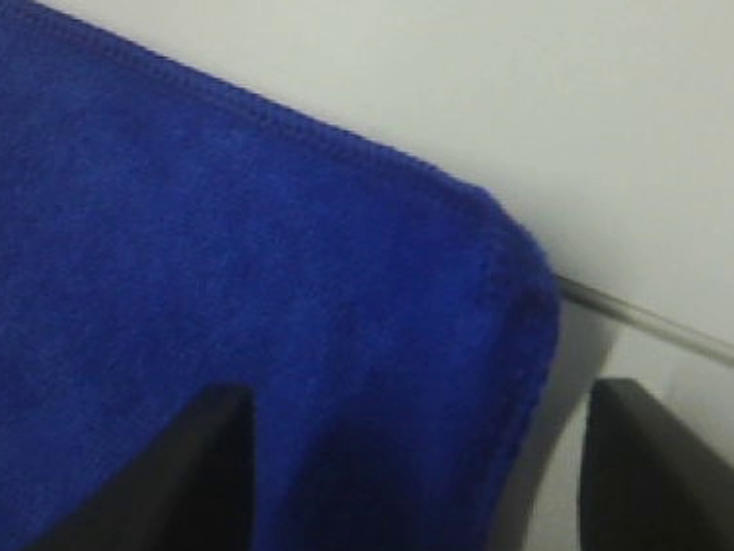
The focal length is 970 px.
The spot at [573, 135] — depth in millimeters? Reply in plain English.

Its depth is about 161 millimetres.

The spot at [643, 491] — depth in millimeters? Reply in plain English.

Its depth is about 96 millimetres.

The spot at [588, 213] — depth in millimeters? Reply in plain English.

Its depth is about 154 millimetres.

